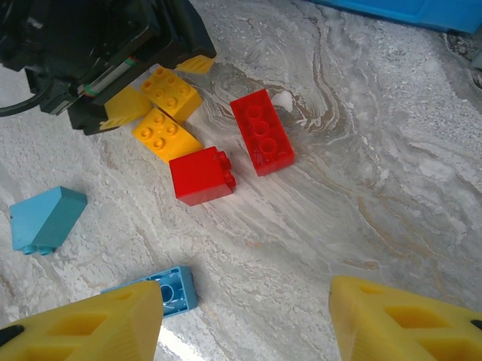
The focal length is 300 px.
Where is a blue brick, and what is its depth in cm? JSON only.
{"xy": [44, 218], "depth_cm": 23.1}
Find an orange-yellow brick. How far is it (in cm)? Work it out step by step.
Pixel: (161, 134)
Opposite edges: (156, 153), (179, 126)
Apparent size = √((179 − 156)² + (153 − 126)²) = 35 px
Physical size ≈ 3.0 cm
Depth = focal length × physical size ÷ apparent size = 300 × 3.0 ÷ 35 = 25.7 cm
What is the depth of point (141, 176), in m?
0.26
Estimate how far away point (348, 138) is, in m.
0.24
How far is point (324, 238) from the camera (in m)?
0.22
